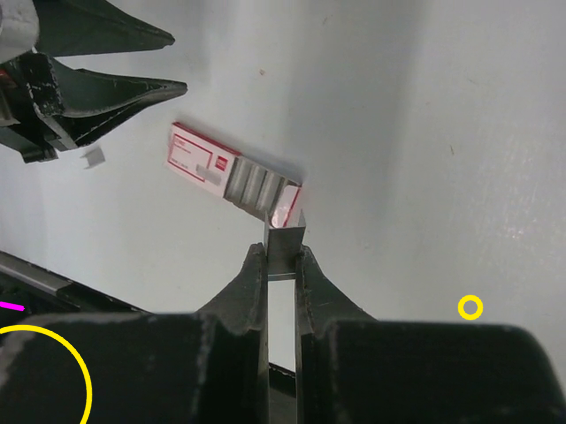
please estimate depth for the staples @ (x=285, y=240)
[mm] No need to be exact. 127 millimeters, roughly.
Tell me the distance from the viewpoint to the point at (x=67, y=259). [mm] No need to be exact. Close to 408 millimeters.
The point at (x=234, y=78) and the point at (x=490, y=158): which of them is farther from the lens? The point at (x=234, y=78) is farther.
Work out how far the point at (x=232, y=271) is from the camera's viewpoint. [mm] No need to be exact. Approximately 308 millimeters.
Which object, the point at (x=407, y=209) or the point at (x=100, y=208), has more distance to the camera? Probably the point at (x=100, y=208).
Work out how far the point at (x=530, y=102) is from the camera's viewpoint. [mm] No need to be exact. Around 191 millimeters.
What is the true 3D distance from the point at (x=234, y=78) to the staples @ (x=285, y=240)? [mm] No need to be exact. I get 183 millimeters.
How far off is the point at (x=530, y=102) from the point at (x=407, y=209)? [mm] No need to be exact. I get 91 millimeters.
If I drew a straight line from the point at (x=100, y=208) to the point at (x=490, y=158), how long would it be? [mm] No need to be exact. Around 356 millimeters, point to point.
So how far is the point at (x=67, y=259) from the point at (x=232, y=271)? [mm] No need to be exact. Around 235 millimeters.
